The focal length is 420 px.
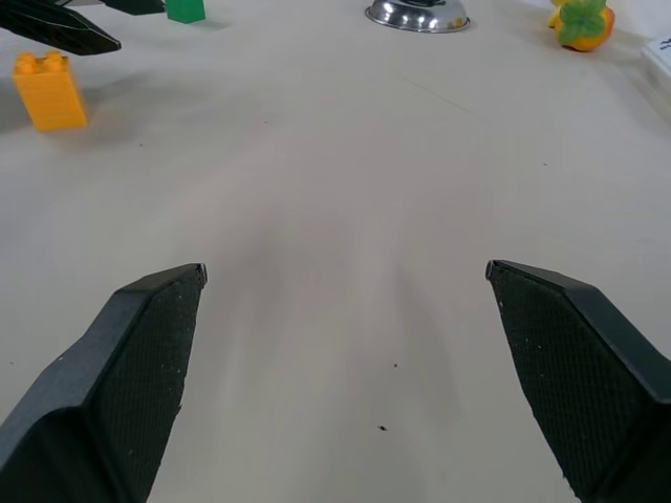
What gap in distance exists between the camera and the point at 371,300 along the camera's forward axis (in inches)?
7.15

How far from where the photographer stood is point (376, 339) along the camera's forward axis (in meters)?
0.17

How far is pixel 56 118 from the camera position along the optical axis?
10.64 inches

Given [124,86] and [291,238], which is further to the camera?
[124,86]

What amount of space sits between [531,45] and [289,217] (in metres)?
0.42

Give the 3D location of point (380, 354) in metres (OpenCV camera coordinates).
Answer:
(0.020, 0.041, 0.161)

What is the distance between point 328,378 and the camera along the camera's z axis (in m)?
0.15

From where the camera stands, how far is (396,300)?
0.18 meters

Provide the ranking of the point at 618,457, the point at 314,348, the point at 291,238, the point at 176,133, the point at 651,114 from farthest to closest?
the point at 651,114 > the point at 176,133 > the point at 291,238 > the point at 314,348 > the point at 618,457

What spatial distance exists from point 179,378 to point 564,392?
7.3 cm

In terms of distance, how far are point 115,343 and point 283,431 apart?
9.0 centimetres

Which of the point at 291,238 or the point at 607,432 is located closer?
the point at 607,432

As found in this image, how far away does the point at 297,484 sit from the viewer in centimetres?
12.4

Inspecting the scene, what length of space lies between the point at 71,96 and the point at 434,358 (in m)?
0.27

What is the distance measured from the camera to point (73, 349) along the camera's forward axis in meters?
0.06

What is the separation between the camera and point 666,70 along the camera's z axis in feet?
1.30

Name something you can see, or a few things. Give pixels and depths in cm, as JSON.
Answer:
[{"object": "orange-yellow cube", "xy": [47, 91], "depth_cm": 25.8}]

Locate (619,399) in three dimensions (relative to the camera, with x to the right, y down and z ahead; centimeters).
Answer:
(4.3, 2.2, 6.0)
